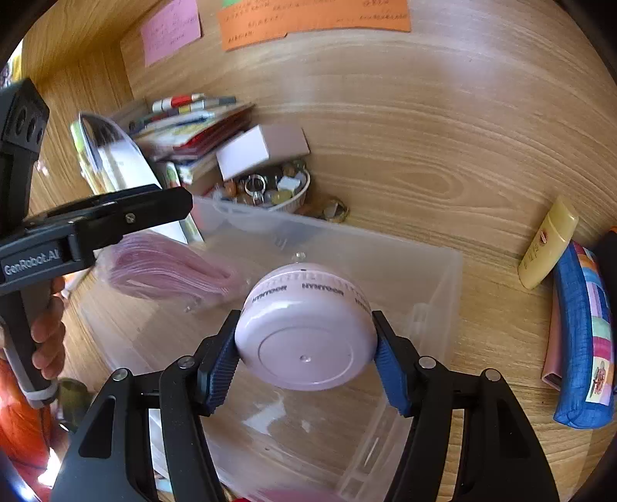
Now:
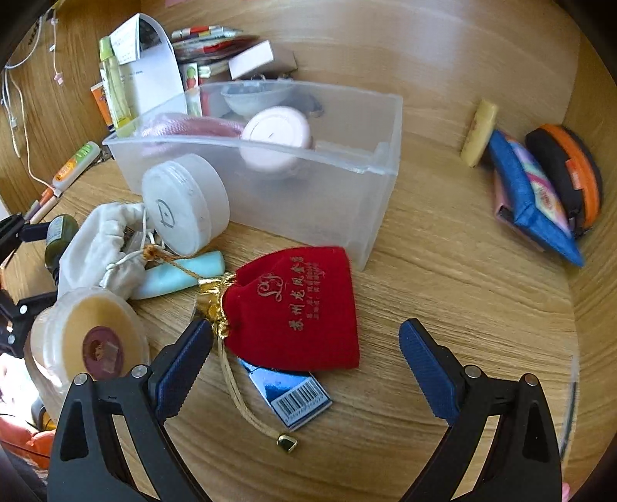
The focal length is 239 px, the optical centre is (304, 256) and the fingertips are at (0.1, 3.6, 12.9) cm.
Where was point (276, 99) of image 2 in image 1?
[284, 215]
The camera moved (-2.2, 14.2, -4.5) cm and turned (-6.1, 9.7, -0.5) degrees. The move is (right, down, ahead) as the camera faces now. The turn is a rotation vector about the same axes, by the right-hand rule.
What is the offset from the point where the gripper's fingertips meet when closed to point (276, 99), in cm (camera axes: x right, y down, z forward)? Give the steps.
In image 1: (284, 215)
Lens distortion: too large to triangulate
Depth by eye ~ 23.6 cm
Right of the camera ~ -3.3 cm
Down from the camera ~ -18.5 cm
Offset = (right, down, depth) - fingertips = (-3.3, -18.5, 23.6) - (0.1, 3.6, 12.9) = (-3.4, -22.1, 10.7) cm
Is that point where the fingertips would close? no
